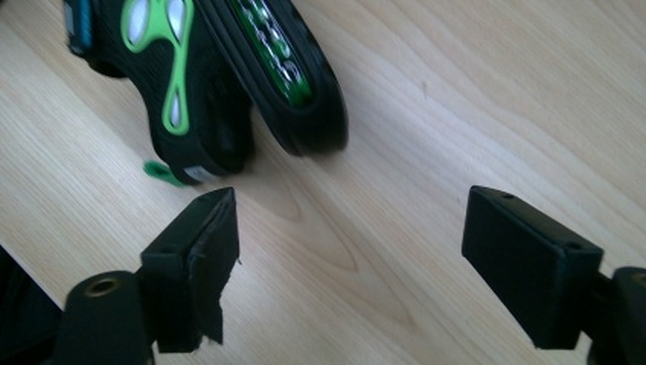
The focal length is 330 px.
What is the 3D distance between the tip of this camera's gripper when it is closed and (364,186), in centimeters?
7.0

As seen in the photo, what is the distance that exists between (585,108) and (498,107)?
5.0 centimetres

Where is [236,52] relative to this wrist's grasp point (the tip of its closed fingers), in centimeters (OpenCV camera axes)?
(-4.0, -5.6, 0.8)

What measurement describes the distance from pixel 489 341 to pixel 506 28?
178 millimetres

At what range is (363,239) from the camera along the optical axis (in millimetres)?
177

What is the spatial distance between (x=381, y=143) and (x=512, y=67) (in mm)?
90

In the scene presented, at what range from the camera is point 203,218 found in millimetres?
80

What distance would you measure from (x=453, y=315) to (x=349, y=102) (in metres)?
0.13

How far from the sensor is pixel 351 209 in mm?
179

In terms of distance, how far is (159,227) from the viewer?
0.18m

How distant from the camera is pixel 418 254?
0.578 feet

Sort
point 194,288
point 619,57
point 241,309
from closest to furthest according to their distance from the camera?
point 194,288, point 241,309, point 619,57

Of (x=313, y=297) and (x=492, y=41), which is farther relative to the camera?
(x=492, y=41)

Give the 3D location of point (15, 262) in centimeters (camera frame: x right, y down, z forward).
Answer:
(-16.2, 4.2, 17.5)

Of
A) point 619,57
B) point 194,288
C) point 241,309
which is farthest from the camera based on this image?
point 619,57

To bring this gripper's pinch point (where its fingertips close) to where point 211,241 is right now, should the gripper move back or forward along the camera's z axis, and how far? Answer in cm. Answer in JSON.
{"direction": "back", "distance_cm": 3.6}

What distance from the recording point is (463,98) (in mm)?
188

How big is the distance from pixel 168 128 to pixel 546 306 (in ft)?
0.44

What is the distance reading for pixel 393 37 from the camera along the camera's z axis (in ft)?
0.63

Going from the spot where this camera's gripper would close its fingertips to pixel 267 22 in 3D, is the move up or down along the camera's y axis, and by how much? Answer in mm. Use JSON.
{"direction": "up", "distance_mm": 66}

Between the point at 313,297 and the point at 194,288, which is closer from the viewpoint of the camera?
the point at 194,288

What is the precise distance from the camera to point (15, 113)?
18.4 centimetres

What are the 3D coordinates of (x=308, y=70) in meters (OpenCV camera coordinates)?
(-0.005, -0.040, 0.117)

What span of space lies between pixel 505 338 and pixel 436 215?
0.237ft

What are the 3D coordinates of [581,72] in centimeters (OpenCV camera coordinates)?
(15.1, -6.5, 19.1)

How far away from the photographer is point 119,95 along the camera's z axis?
186mm

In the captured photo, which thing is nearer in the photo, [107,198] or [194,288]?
[194,288]
